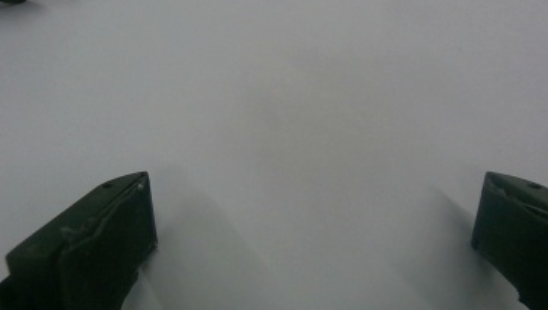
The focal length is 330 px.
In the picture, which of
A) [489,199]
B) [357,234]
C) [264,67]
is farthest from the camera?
[264,67]

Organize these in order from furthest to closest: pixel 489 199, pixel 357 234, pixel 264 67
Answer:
pixel 264 67 > pixel 357 234 > pixel 489 199

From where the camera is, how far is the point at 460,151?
11.7 centimetres

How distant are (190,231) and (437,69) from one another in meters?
0.114

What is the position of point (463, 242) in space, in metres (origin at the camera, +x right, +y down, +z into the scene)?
(0.061, 0.028, 0.104)

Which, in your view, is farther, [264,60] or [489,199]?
[264,60]

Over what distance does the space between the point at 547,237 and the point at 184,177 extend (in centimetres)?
10.1

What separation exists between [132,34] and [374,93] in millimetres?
105

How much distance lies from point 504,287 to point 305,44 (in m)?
0.110

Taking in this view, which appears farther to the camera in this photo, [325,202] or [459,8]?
[459,8]

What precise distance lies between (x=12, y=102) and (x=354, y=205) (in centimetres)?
13.4

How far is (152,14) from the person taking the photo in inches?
5.89

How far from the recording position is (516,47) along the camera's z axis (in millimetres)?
135

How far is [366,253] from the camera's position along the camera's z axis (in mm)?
102

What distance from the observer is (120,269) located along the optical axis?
0.238ft

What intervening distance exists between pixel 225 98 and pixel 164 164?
0.112 feet

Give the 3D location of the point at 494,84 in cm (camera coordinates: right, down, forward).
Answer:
(8.8, -2.8, 12.8)

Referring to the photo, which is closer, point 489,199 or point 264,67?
point 489,199

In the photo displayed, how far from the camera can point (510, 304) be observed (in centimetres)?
8.5

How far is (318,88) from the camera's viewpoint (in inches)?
5.11

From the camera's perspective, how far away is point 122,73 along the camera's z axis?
5.33 inches

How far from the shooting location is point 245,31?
144 millimetres

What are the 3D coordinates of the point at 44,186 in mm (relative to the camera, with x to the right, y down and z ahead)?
(-78, 11, 115)
